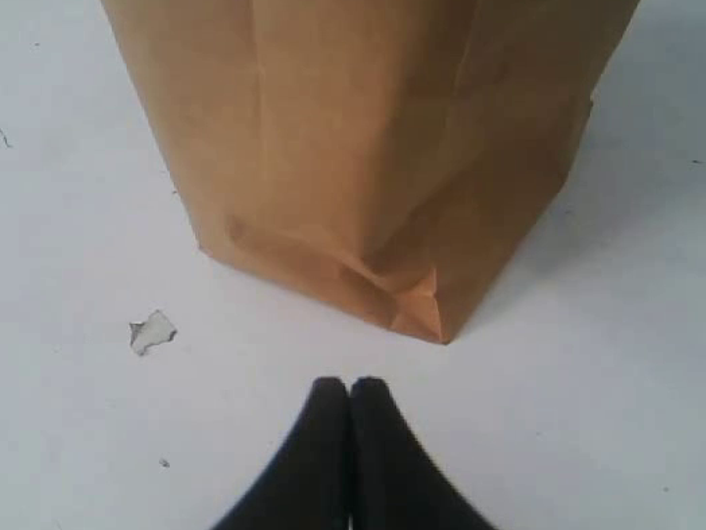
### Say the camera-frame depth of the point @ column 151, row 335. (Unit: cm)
27.1

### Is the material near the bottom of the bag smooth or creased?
Creased.

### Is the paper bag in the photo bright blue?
No, the paper bag is brown.

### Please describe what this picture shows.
The picture shows the lower part of a brown paper bag on a worn white surface with a few dark marks and a greyish patch, with the dark tips of a gripper at the bottom edge.

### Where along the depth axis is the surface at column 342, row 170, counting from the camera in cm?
21.9

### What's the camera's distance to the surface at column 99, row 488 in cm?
22.0

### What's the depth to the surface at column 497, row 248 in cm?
29.0

